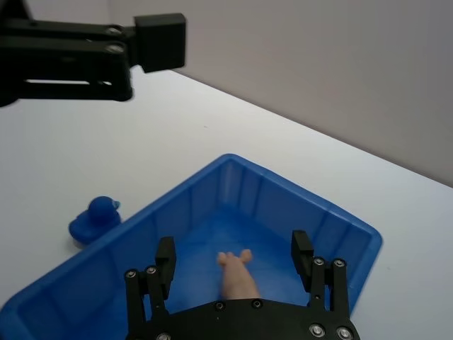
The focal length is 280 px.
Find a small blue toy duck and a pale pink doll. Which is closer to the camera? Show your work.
Small blue toy duck: at (95, 219), depth ≈ 28.0 cm
Pale pink doll: at (237, 275), depth ≈ 22.6 cm
Compare the depths: 22.6 < 28.0
Closer to the camera: pale pink doll
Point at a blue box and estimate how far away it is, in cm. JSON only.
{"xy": [283, 202], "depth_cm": 29.3}
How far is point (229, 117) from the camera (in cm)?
52.5
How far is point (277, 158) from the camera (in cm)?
44.0
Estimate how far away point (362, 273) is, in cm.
21.6
